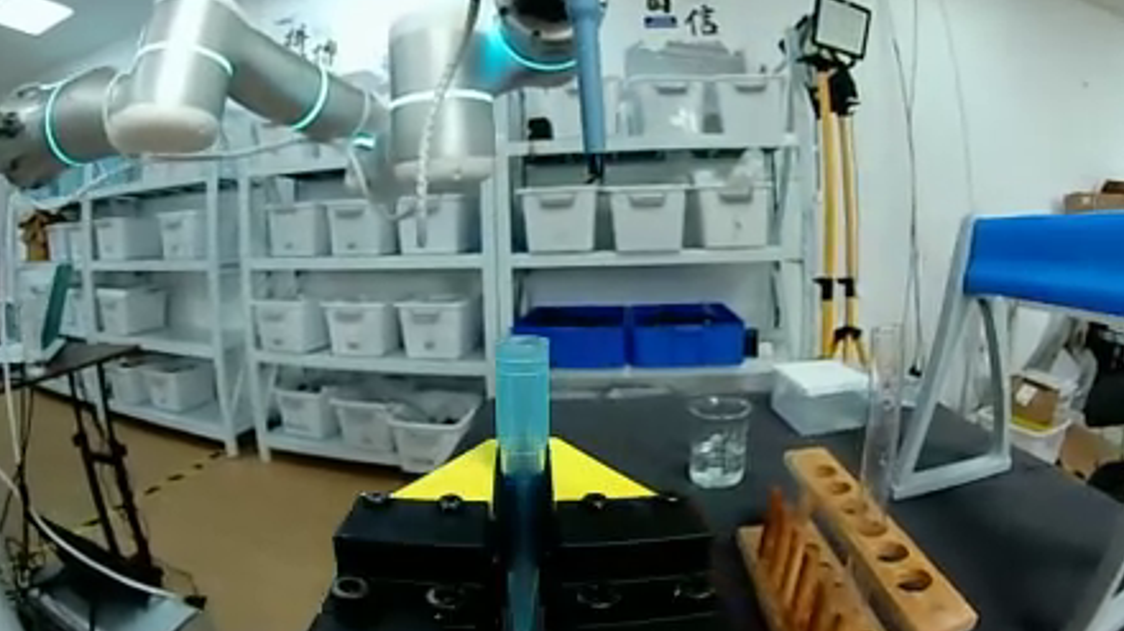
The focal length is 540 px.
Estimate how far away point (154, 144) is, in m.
0.47
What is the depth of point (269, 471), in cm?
209.0
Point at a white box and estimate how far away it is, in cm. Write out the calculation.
Location: (650, 213)
Opposite edges: (611, 218), (683, 218)
Apparent span = 683 − 611 = 72 px
Actual span ≈ 25.4 cm
Distance = focal length × actual span / apparent span = 540 × 25.4 / 72 = 190.5 cm
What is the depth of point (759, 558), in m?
0.33
